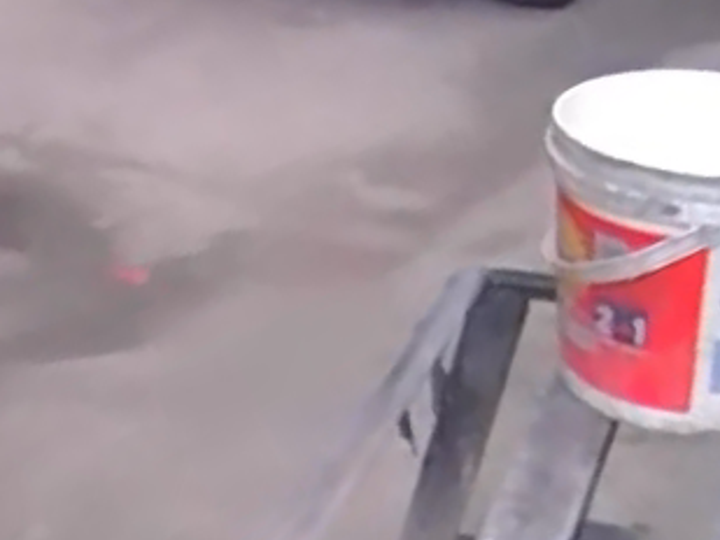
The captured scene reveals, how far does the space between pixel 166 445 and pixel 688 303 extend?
95.0 cm

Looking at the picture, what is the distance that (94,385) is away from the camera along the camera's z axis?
6.009 ft

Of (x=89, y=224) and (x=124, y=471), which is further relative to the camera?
(x=89, y=224)

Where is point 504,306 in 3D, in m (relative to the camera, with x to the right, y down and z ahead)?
(0.111, 0.028, 1.078)

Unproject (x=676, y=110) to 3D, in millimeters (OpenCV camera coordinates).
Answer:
(209, -106, 912)

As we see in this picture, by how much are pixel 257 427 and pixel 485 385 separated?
64.4 centimetres

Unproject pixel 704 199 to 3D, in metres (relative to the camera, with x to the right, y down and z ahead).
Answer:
(0.199, -0.042, 0.797)

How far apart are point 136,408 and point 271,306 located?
0.962 feet

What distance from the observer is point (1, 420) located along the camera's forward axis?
177.6cm

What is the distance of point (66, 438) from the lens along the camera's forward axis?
5.601 ft

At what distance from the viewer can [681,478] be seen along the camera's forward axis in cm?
141.8

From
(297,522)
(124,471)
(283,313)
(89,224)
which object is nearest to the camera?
(297,522)

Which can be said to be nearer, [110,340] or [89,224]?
[110,340]

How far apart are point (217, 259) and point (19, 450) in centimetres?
52.7

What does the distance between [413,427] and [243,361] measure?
2.614 ft

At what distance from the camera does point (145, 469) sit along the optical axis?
1.624 metres

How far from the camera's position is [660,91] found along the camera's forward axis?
0.906 meters

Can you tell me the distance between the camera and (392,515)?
120.3cm

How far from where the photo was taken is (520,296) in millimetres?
1066

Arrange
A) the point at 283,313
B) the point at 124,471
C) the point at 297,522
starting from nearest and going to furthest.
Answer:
the point at 297,522
the point at 124,471
the point at 283,313

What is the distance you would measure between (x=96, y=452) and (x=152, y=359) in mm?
218

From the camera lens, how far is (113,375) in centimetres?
183.9
